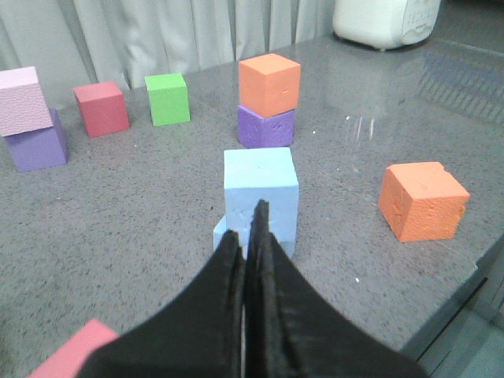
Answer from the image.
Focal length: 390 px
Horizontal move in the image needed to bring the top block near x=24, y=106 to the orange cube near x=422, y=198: right.
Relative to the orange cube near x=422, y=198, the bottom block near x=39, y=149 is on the left in the image.
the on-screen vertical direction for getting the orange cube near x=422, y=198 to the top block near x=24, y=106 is up
